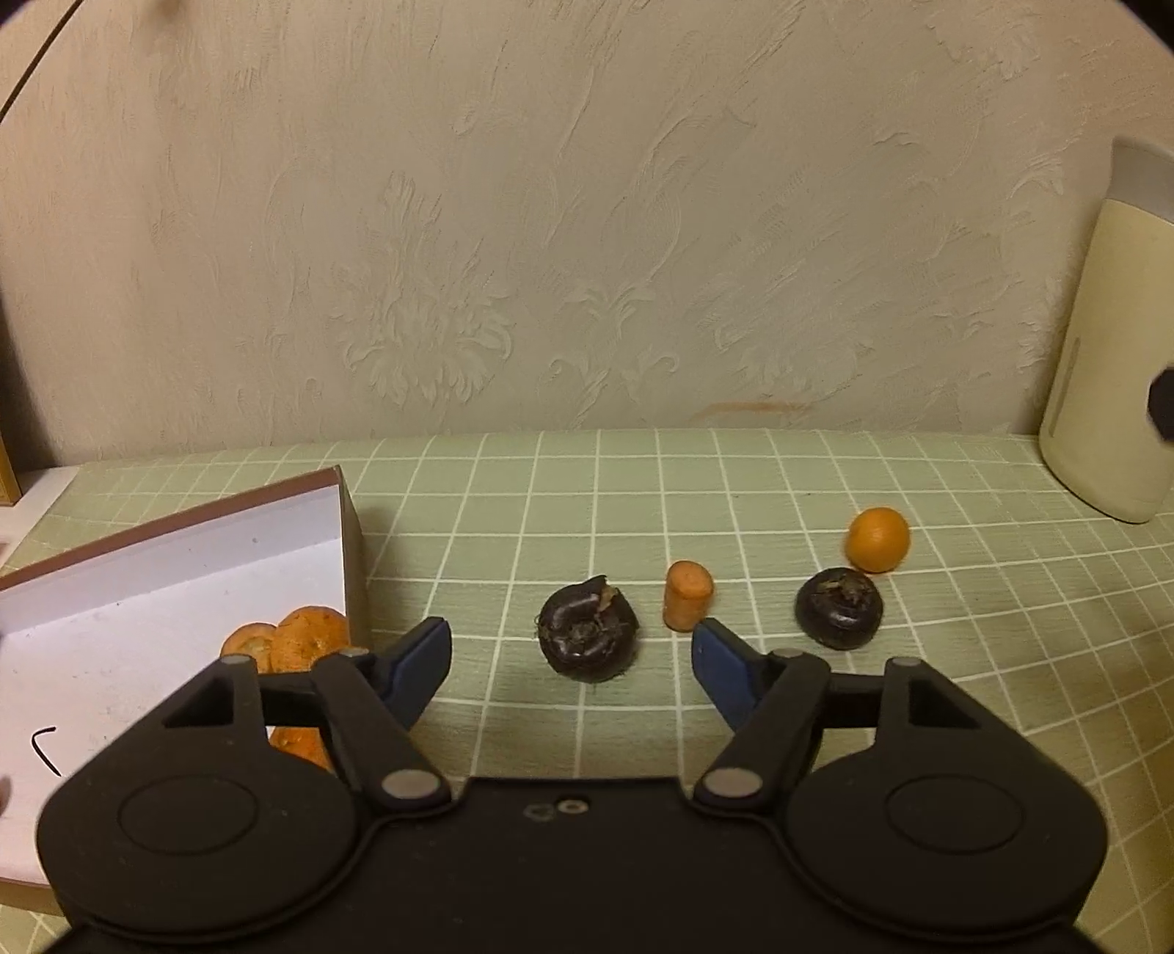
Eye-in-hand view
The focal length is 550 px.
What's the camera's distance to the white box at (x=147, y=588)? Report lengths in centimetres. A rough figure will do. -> Somewhere near 25 centimetres.
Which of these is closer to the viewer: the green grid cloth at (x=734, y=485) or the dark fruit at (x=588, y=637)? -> It's the dark fruit.
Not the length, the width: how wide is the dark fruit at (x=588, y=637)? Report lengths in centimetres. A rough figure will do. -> 4 centimetres
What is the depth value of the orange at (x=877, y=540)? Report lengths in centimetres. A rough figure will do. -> The depth is 23 centimetres.
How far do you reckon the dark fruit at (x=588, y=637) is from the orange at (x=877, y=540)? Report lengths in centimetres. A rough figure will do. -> It comes to 14 centimetres.
